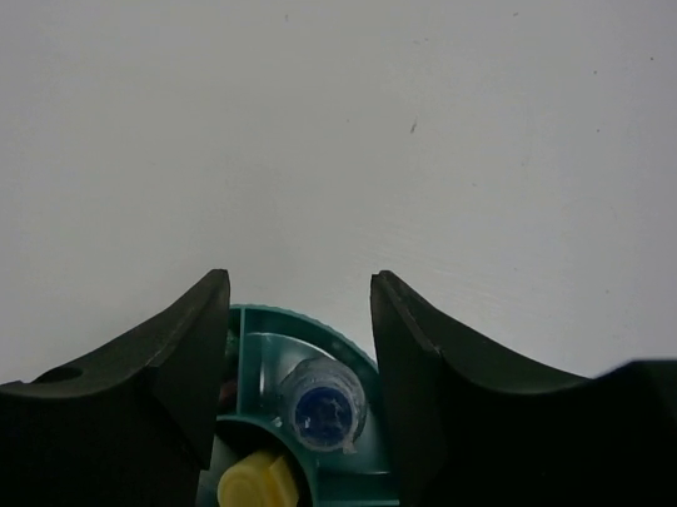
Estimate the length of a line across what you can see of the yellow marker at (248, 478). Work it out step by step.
Actual size ≈ 2.3 cm
Endpoints: (220, 478), (297, 478)
Size in the image = 297 - 220 = 77 px
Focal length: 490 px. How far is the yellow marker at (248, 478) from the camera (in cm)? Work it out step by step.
Distance = focal length × actual size / size in the image = 490 × 2.3 / 77 = 14.6 cm
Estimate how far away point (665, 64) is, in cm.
36.6
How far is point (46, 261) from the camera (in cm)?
31.3
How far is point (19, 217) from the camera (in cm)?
32.5
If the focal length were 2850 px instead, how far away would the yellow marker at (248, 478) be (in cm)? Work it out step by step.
Distance = focal length × actual size / size in the image = 2850 × 2.3 / 77 = 85.1 cm
